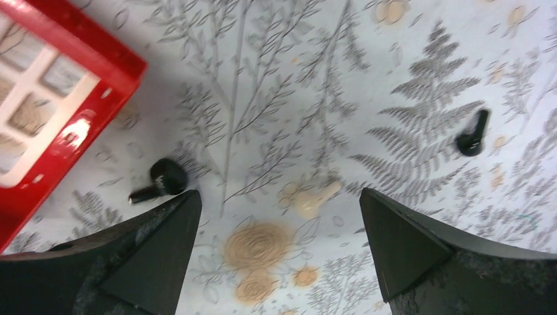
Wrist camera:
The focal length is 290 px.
Does the spot at x=356, y=26 appear closer to the camera than the spot at x=146, y=23 in this picture? Yes or no?
no
How far from the camera would you say the spot at x=262, y=64 is? [millimeters]
128
camera to the spot at x=510, y=102 distance pls
[millimeters]
188
From the camera's point of view, is the spot at x=15, y=241 more than 80 mm away? Yes or no?
yes
the depth at the spot at x=193, y=149? [millimeters]
138
What's the depth of the spot at x=203, y=86 in this frame? [millimeters]
125
